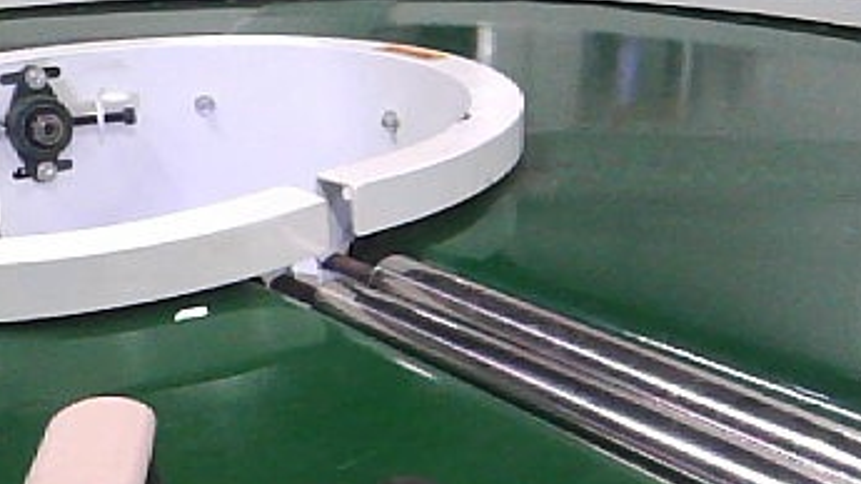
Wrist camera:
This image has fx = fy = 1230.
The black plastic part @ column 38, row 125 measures 56 mm across.
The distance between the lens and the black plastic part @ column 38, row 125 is 1134 mm.
